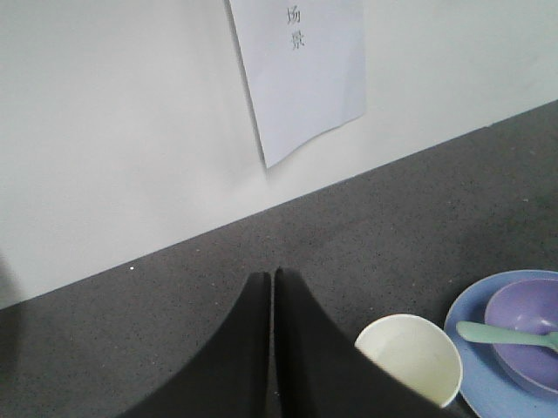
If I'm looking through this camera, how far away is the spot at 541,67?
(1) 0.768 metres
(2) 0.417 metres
(1) 0.768 metres
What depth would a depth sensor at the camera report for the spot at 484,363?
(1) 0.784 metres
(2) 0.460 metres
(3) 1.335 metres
(2) 0.460 metres
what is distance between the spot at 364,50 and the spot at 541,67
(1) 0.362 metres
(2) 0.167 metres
(1) 0.362 metres
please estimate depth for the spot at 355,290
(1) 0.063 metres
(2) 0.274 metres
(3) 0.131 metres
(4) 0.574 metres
(4) 0.574 metres
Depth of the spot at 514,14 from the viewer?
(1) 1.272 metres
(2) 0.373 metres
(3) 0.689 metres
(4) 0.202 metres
(3) 0.689 metres
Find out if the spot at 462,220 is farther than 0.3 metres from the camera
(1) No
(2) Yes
(2) Yes
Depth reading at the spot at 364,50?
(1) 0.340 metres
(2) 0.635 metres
(2) 0.635 metres
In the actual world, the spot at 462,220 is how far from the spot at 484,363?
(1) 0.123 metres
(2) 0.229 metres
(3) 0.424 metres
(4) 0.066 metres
(2) 0.229 metres
